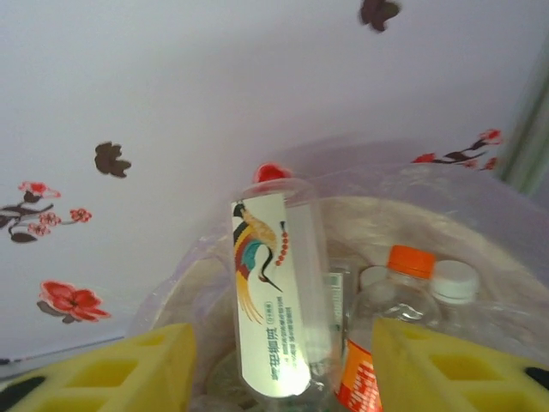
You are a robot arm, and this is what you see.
Please identify which of the red-capped bottle at column 270, row 292 and the orange-capped bottle at column 399, row 292 is nearest the camera. The red-capped bottle.
What's the camera's distance to the point at column 243, row 377? 19.9 cm.
which one is more distant the point at column 264, row 29 or the point at column 208, row 168 The point at column 208, row 168.
Camera distance of the point at column 277, row 379? 19.2 cm.
How far apart, point to point, are the red-capped bottle at column 270, row 292 and the orange-capped bottle at column 399, row 292? 9.5 cm.
